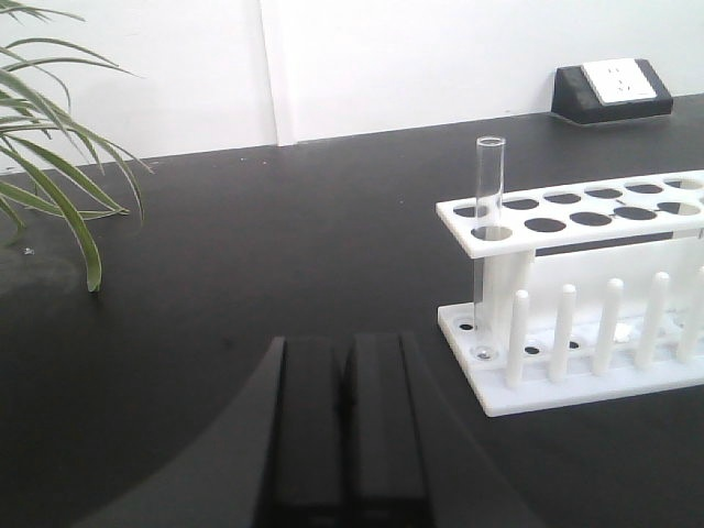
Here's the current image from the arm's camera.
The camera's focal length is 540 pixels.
From the camera, how far is pixel (673, 453)? Tell me briefly.
Answer: The camera sees pixel (673, 453) at a depth of 29.8cm.
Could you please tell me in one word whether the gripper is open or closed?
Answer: Closed
Tell which is farther away: pixel (574, 141) or pixel (209, 201). Use a full sentence.
Answer: Of pixel (574, 141) and pixel (209, 201), the one farther from the camera is pixel (574, 141).
Find the distance between the rack @ (517, 394) and the camera. Tell me briefly.
Answer: The z-distance from the camera to the rack @ (517, 394) is 33.5cm.
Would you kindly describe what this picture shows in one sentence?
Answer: A white test tube rack holding a clear glass tube stands on a black tabletop, with long green leaves on the left, a power outlet box at the back and dark gripper fingers at the bottom.
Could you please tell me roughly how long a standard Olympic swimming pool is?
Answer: 50 metres
Compare the depth of pixel (65, 371) and pixel (525, 261); which is closer to the camera? Use a full sentence.
Answer: Between pixel (65, 371) and pixel (525, 261), the one closer to the camera is pixel (525, 261).
